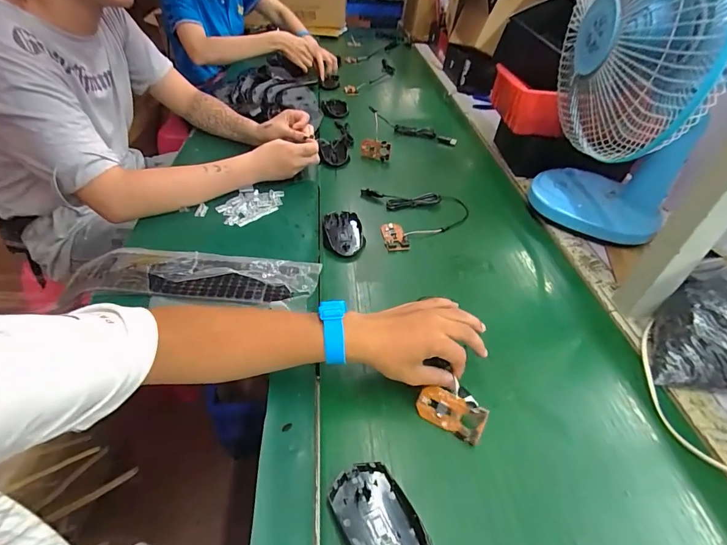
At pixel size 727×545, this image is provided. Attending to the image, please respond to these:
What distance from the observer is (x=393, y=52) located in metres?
1.720

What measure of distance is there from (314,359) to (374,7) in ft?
8.318

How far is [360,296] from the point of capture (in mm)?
558

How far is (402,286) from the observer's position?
58.8 centimetres

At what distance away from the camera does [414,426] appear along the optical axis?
42.3 cm

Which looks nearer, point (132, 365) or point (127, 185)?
point (132, 365)

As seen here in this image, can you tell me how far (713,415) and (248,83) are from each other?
44.43 inches

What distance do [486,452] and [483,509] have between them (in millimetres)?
51

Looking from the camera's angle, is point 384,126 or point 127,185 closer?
point 127,185

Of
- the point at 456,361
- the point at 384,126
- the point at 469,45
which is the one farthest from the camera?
the point at 469,45

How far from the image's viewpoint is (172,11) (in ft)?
3.630

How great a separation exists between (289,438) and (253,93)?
0.889 metres

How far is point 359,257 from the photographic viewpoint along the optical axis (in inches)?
24.16

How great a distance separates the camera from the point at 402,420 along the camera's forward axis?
1.407 feet

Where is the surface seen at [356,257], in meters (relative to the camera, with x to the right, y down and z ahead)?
(-0.012, -0.023, 0.614)

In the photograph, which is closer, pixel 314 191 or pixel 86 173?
pixel 86 173

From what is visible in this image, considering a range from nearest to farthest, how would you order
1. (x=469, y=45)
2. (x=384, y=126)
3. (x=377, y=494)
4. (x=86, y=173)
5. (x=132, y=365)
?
(x=132, y=365)
(x=377, y=494)
(x=86, y=173)
(x=384, y=126)
(x=469, y=45)

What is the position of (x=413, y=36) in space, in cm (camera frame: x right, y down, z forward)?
(23.8, -114.7, 189.9)

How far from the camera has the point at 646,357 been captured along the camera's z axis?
49.8 cm

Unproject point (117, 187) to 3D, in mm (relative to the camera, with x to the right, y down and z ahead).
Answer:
(-411, -142, 635)

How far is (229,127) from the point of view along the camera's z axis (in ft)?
2.804

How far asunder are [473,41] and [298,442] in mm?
1325

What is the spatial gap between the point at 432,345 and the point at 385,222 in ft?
1.110
